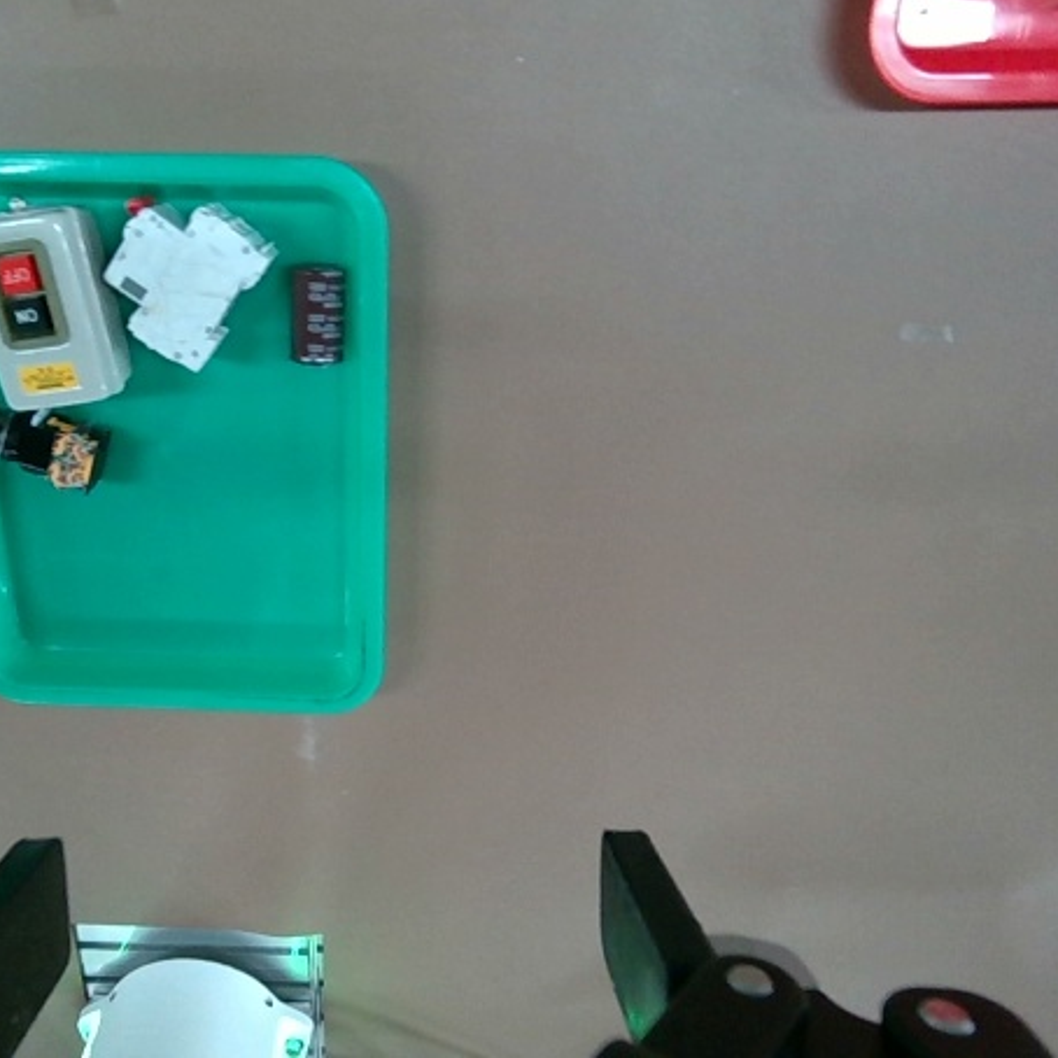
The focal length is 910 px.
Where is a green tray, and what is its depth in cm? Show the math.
Location: (215, 579)
Edges: (129, 704), (136, 154)
Size in pixels = sqrt((136 - 129)^2 + (704 - 154)^2) = 550 px
Physical size: about 33.2 cm
Distance = focal length * physical size / size in pixels = 910 * 33.2 / 550 = 54.9 cm
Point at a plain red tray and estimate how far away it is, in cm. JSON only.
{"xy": [977, 22], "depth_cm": 43.9}
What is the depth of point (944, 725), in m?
0.604
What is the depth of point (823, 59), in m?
0.447
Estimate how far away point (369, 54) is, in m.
0.451
